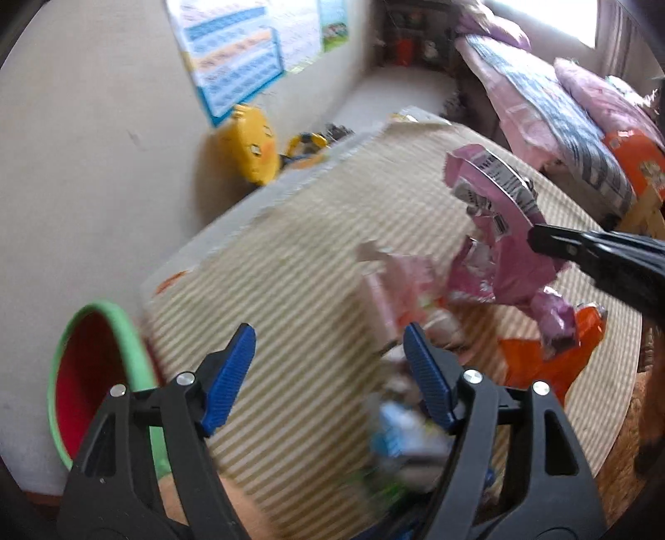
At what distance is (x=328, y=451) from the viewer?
0.498 feet

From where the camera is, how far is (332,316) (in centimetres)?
20.8

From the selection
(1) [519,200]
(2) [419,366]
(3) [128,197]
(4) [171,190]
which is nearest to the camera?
(2) [419,366]

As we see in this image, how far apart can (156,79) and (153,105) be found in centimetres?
5.7

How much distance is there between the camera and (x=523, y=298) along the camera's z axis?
138 mm

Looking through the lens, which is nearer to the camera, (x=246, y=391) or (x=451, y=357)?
(x=451, y=357)

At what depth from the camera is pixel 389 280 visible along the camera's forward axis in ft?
0.652

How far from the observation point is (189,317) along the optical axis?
0.712ft

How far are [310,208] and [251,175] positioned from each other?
407 millimetres

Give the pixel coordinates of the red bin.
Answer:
(87, 374)

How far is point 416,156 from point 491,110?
1.015 m

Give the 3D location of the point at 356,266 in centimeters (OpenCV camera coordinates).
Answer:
(2.4, 0.4, 23.0)

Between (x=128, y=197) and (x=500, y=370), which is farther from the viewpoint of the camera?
(x=128, y=197)

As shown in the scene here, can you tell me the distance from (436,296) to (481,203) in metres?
0.076

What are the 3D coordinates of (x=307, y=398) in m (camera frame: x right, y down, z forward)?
(-0.018, 0.104, 0.175)

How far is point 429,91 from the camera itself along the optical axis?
1.412m

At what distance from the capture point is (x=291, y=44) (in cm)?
65.5

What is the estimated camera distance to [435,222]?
9.78 inches
